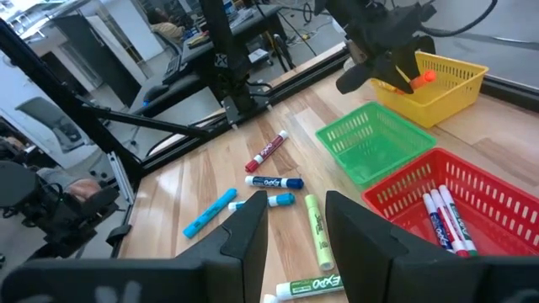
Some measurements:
Splitting the image down the middle and listing items per half, on which half's list, right or left, does the green basket at (x=371, y=140) appear?

Right.

Measuring sideways from the green basket at (x=371, y=140), which edge of the frame, left or right, could a ruler reach only in the longest distance?

Left.

